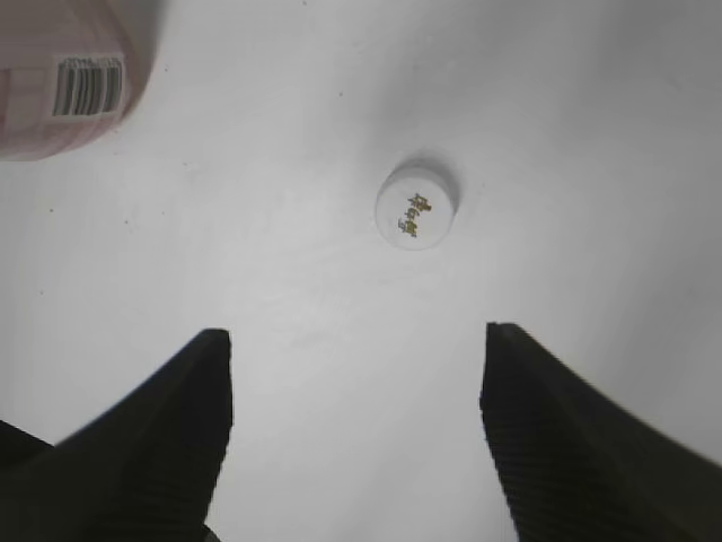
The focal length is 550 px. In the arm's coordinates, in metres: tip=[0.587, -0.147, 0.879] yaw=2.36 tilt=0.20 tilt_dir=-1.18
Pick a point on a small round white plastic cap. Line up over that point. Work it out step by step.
Small round white plastic cap: pixel (414, 206)
Spot straight below the gripper: (395, 246)
Offset right in the picture ≈ 0.006 m
Offset up in the picture ≈ 0.018 m
Picture right, in the arm's axes = (cos(yaw), sin(yaw)) = (cos(2.36), sin(2.36)) = (-0.710, 0.704)
Picture up, in the arm's axes = (-sin(yaw), cos(yaw)) = (-0.704, -0.710)
Move = offset right × picture right + offset up × picture up = 0.006 × (-0.710, 0.704) + 0.018 × (-0.704, -0.710) = (-0.017, -0.009) m
Goal = tip + move = (0.587, -0.147) + (-0.017, -0.009) = (0.570, -0.156) m
Length of the move = √((-0.017)² + (-0.009)²) = 0.019 m
Lined up to begin with (within 0.02 m)? 0.019 < 0.02, so yes
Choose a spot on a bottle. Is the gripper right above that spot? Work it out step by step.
Bottle: pixel (69, 72)
Spot straight below the gripper: (395, 246)
Offset right in the picture ≈ -0.089 m
Offset up in the picture ≈ 0.058 m
Picture right, in the arm's axes = (cos(yaw), sin(yaw)) = (cos(2.36), sin(2.36)) = (-0.710, 0.704)
Picture up, in the arm's axes = (-sin(yaw), cos(yaw)) = (-0.704, -0.710)
Move = offset right × picture right + offset up × picture up = -0.089 × (-0.710, 0.704) + 0.058 × (-0.704, -0.710) = (0.022, -0.104) m
Goal = tip + move = (0.587, -0.147) + (0.022, -0.104) = (0.609, -0.251) m
Length of the move = √(0.022² + (-0.104)²) = 0.106 m
Lined up (within 0.02 m)? 0.106 ≥ 0.02, so no
